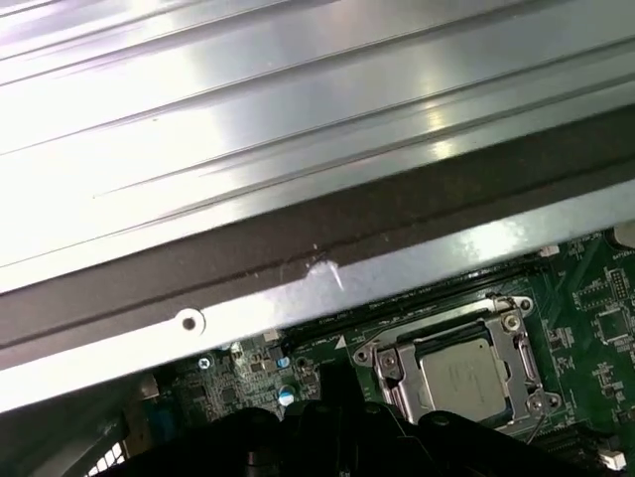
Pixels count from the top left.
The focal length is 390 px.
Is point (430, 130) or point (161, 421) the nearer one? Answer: point (161, 421)
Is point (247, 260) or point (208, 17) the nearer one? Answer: point (247, 260)
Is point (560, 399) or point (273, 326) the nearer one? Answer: point (273, 326)
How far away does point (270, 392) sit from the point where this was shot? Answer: 0.212 m
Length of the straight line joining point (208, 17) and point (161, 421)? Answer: 0.232 m
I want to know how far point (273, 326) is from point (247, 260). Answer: 0.011 m
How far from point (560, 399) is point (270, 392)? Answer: 0.159 m
